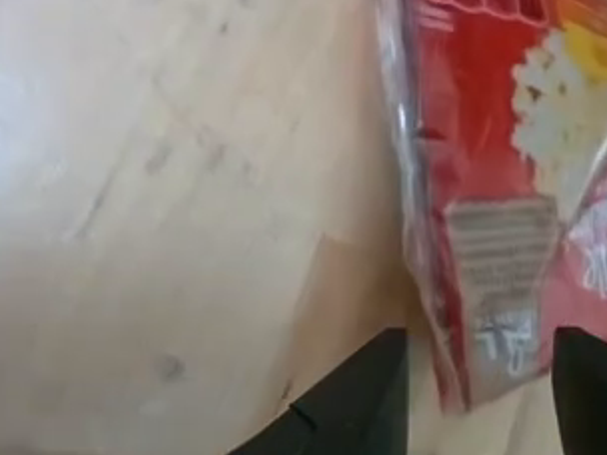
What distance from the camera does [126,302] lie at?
10.9 cm

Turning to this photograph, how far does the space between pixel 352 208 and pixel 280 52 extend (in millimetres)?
34

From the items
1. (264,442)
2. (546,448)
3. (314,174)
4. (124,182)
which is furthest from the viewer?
(546,448)

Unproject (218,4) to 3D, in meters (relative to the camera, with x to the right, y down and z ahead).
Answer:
(-0.014, -0.038, 0.114)

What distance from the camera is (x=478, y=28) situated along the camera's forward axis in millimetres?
141

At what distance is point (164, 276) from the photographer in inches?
4.43

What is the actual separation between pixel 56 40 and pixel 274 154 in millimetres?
39

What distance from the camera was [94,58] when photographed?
103mm

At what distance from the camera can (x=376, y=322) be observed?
14.2 cm

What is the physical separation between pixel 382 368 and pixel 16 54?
66 millimetres

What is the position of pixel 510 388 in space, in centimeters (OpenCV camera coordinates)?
(5.0, 3.9, 14.9)

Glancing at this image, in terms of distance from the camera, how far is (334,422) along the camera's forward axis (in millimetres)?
71

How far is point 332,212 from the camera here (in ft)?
0.43

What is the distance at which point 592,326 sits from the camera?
168 mm

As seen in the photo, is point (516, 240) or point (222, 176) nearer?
point (222, 176)

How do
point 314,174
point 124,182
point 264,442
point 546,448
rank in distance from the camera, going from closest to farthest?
point 264,442
point 124,182
point 314,174
point 546,448

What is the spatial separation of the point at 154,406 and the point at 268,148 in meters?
0.05

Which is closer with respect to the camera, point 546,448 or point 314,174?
point 314,174

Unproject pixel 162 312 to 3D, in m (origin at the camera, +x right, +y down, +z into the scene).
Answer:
(-0.023, 0.014, 0.113)

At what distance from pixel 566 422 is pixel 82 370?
74mm

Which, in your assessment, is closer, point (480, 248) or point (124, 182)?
point (124, 182)

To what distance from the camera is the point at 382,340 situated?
0.10m

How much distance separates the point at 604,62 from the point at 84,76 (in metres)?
0.14
